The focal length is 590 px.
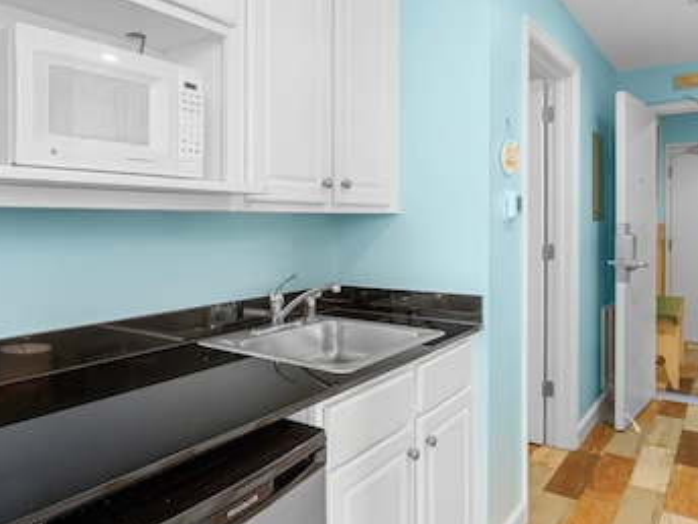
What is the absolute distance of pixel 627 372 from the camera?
379 centimetres

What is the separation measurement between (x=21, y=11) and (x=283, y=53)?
29.4 inches

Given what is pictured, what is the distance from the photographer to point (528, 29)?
2.58 metres

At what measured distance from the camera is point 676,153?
5984 mm

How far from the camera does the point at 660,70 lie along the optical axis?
15.0ft

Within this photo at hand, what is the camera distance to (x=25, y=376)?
142cm

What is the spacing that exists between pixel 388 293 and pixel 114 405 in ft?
4.64

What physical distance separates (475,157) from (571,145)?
1368 mm

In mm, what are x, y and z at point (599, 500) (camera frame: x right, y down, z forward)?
(1114, 1078, 2904)

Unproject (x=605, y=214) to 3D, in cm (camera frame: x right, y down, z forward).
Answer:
(172, -34, 428)

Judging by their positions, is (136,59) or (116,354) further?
(116,354)

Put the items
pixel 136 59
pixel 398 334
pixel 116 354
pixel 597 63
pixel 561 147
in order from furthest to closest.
pixel 597 63, pixel 561 147, pixel 398 334, pixel 116 354, pixel 136 59

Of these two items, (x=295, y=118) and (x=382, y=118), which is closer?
(x=295, y=118)

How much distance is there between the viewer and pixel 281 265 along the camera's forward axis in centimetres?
233

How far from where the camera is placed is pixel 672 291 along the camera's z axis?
6161mm

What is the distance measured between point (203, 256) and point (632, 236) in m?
2.78

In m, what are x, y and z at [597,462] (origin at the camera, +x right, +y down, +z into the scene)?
(1.28, 1.04, 3.34)

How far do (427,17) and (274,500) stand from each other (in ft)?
6.21

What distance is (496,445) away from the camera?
239 cm

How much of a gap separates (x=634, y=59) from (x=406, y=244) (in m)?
2.94

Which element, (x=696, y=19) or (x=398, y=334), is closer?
(x=398, y=334)

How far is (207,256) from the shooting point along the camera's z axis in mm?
1993

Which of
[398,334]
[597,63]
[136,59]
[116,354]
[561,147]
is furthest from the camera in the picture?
[597,63]
